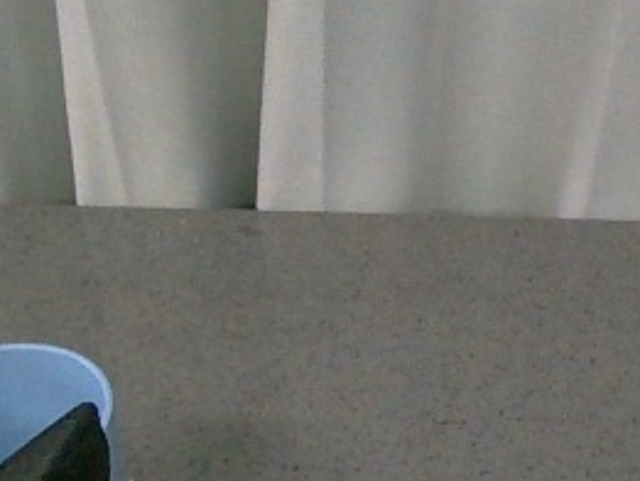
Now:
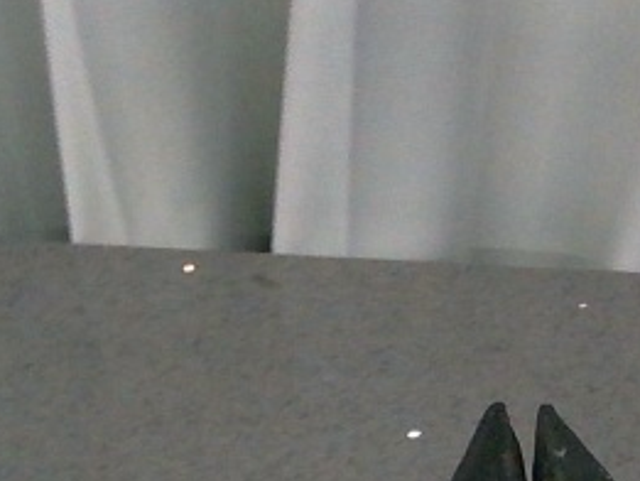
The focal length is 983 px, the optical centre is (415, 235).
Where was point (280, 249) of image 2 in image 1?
[264, 206]
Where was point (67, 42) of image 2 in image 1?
[77, 18]
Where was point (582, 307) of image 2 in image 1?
[531, 246]
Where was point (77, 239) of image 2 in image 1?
[81, 201]
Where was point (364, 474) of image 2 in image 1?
[341, 374]
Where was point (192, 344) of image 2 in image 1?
[188, 282]
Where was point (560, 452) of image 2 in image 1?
on the gripper
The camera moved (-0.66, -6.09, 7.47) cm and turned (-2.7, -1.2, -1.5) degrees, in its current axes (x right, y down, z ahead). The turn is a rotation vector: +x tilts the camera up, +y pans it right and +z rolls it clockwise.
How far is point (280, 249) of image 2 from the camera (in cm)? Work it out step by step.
Match in image 1: (264, 206)
Lens distortion: small
With the camera's turn undone = (264, 206) rotated by (2.7, 1.2, 1.5) degrees = (286, 156)
Disparity in y = 156 − 249 = -93 px
Pixels from centre = 156 − 235 = -79 px
Depth = (focal length × move down − pixels from centre × move ahead) ÷ disparity = (983 × (-6.09) − (-79) × 7.47) ÷ (-93) = (-5986.47 − (-590.13)) ÷ (-93) = -5396.34 ÷ (-93) = 58.0 cm
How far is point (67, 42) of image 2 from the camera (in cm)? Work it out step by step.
Match in image 1: (77, 18)
Lens distortion: small
With the camera's turn undone = (77, 18) rotated by (2.7, 1.2, 1.5) degrees = (102, -38)
Disparity in y = -38 − 42 = -80 px
Pixels from centre = -38 − 235 = -273 px
Depth = (focal length × move down − pixels from centre × move ahead) ÷ disparity = (983 × (-6.09) − (-273) × 7.47) ÷ (-80) = (-5986.47 − (-2039.31)) ÷ (-80) = -3947.16 ÷ (-80) = 49.3 cm
